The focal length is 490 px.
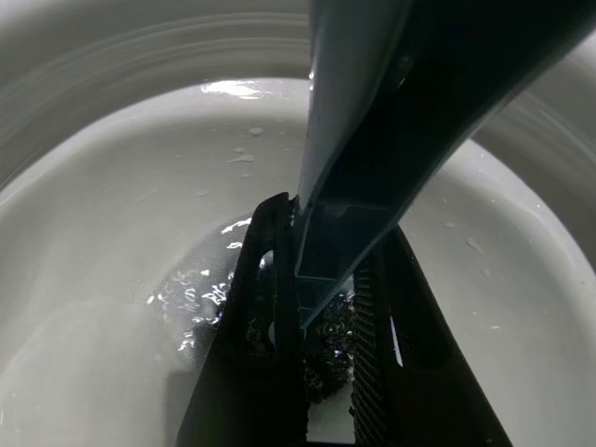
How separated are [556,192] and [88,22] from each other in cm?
18.1

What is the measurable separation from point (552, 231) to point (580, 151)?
3.5 centimetres

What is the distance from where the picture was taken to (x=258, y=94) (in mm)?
207

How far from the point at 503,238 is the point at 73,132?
0.182 metres

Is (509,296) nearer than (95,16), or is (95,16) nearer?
(95,16)

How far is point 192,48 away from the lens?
190 mm

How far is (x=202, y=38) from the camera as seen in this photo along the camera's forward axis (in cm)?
18.6

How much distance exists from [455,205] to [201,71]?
0.120 meters

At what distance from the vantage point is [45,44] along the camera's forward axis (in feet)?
0.530

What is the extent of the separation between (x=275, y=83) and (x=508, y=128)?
3.65 inches

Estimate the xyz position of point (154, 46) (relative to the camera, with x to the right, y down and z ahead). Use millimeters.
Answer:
(-55, -67, 186)

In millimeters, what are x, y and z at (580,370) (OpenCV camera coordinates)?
(113, 59, 198)

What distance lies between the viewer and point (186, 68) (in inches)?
7.73

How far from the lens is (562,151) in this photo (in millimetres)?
183

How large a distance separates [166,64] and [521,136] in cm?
14.0

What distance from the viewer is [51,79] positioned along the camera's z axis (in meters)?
0.173

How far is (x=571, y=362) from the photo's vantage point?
20.1 centimetres

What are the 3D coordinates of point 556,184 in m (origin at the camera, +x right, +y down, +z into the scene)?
(0.098, -0.015, 0.191)

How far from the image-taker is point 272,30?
182 millimetres

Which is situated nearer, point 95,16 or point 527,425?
point 95,16
